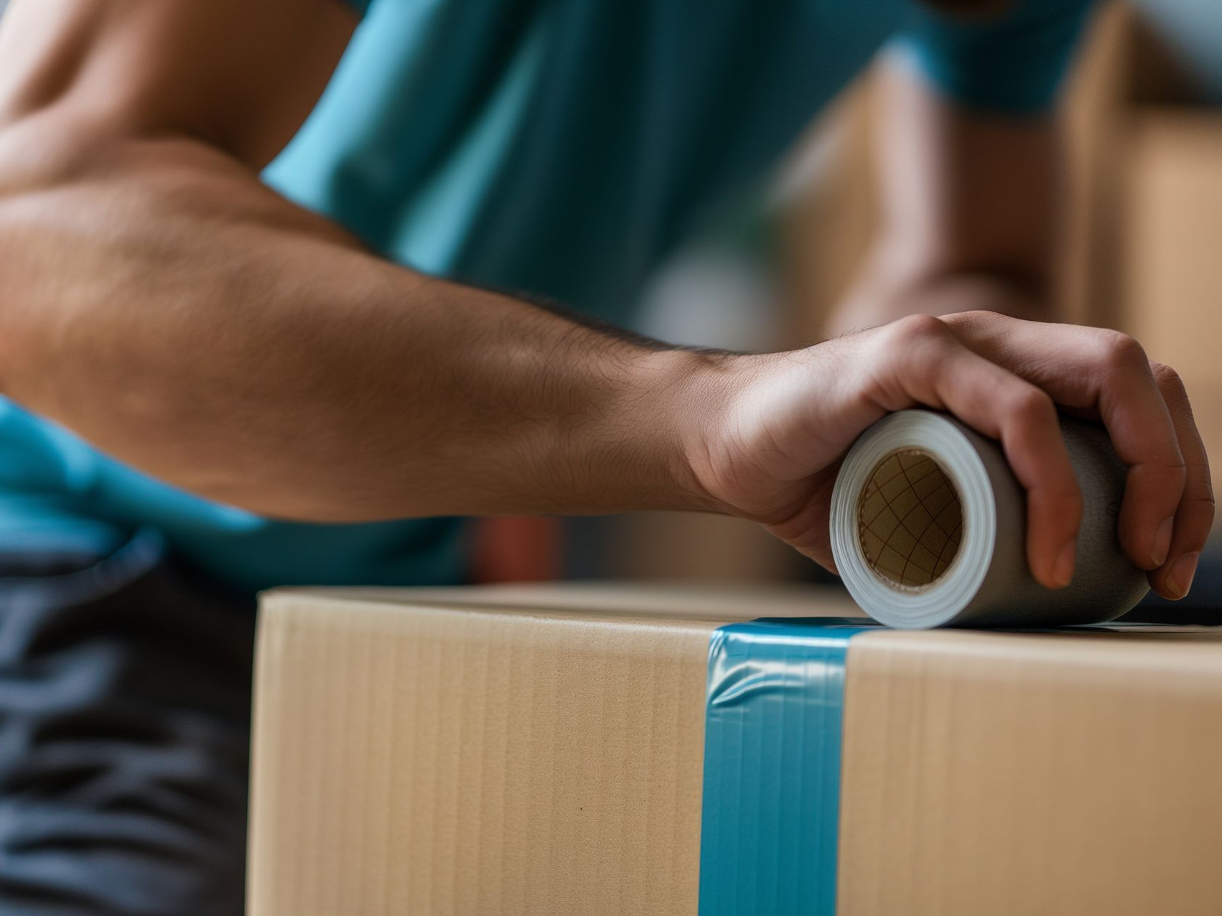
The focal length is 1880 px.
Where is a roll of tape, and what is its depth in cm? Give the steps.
Position in the image: (970, 530)
Opposite edges: (832, 503), (1144, 575)
Size in the image = sqrt((1144 - 832)^2 + (575 - 503)^2) = 320 px
Actual size: about 9.6 cm
Distance = focal length * actual size / size in the image = 1880 * 9.6 / 320 = 56.4 cm
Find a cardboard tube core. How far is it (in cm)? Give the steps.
Position in the image: (910, 520)
Opposite edges: (908, 448), (911, 589)
Size in the image = sqrt((911 - 908)^2 + (589 - 448)^2) = 141 px
Actual size: about 4.4 cm
Distance = focal length * actual size / size in the image = 1880 * 4.4 / 141 = 58.7 cm
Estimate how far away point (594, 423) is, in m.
0.61
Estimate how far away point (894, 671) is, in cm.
52.4
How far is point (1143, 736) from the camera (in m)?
0.49
